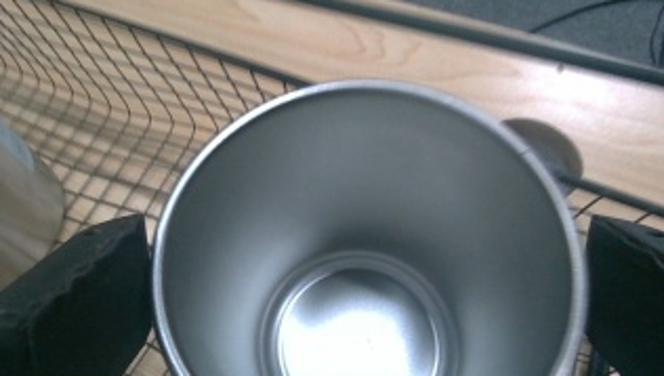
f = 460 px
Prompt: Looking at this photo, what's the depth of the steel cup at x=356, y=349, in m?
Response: Maybe 0.114 m.

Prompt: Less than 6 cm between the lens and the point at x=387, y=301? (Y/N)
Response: N

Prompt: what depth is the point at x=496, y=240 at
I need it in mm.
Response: Around 98 mm.

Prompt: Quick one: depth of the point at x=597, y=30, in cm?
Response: Depth: 119.2 cm.

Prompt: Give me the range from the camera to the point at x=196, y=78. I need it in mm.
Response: It's about 264 mm away.

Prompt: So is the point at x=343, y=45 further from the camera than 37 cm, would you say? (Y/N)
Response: N

